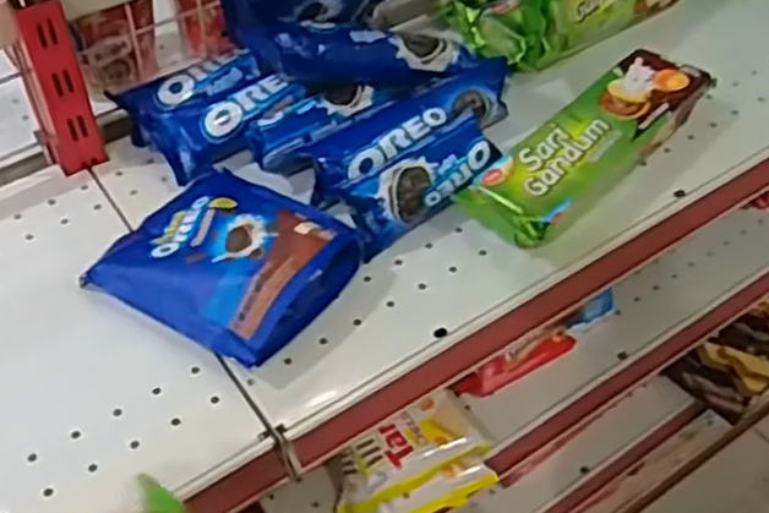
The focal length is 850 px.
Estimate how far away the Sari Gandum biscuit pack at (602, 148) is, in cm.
59.1
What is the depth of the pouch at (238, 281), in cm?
53.9
